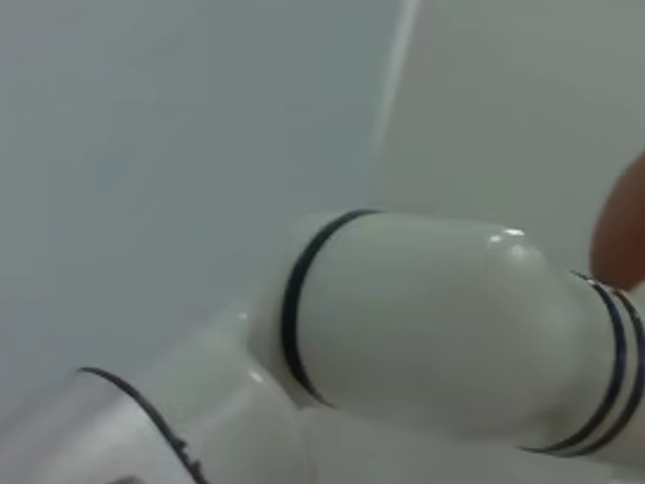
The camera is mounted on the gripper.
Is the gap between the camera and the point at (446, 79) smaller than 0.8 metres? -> No
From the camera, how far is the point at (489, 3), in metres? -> 1.988 metres
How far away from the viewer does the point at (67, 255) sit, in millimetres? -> 871 millimetres
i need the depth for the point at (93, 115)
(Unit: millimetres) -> 888 millimetres
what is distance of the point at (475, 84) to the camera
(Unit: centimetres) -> 197.0 centimetres
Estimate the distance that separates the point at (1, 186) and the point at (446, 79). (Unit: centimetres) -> 116.8 centimetres
